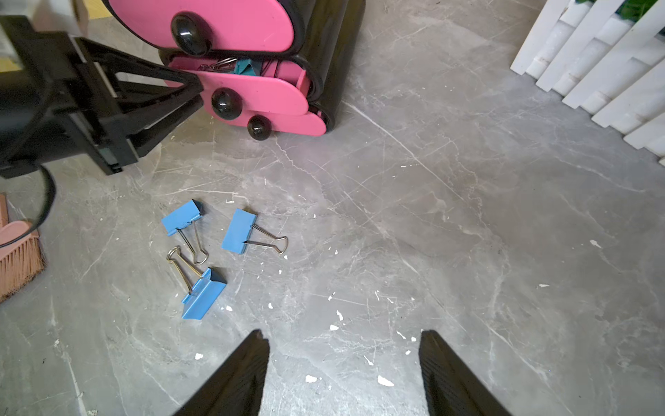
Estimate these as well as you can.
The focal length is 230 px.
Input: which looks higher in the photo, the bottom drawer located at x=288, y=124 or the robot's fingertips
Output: The bottom drawer located at x=288, y=124 is higher in the photo.
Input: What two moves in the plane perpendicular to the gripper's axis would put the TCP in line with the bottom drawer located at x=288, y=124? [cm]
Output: It's 7 cm to the left and 4 cm up.
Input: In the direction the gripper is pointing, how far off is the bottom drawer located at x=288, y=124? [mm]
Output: The bottom drawer located at x=288, y=124: 266 mm.
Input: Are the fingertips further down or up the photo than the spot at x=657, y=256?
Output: In the photo, the fingertips appear further down.
